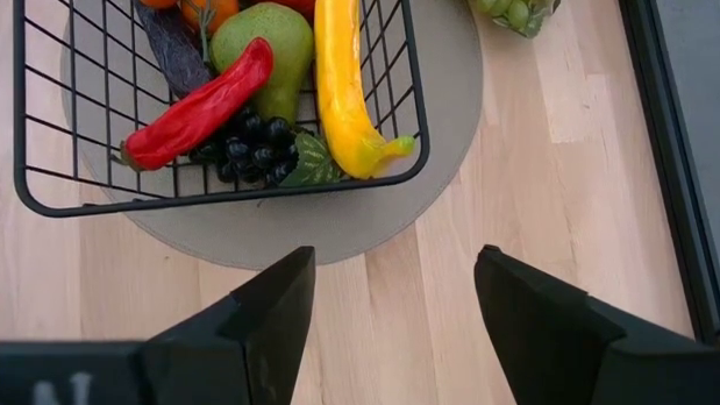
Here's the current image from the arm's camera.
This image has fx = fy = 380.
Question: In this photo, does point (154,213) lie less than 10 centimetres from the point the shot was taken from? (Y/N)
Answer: N

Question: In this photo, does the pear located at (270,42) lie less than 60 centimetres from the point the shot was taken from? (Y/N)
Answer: Y

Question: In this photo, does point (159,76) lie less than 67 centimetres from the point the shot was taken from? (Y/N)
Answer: Y

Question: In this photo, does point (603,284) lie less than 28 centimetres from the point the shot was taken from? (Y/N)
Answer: N

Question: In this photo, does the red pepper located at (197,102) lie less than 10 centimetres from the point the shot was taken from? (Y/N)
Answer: N

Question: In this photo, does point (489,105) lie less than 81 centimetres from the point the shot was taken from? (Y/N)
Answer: Y

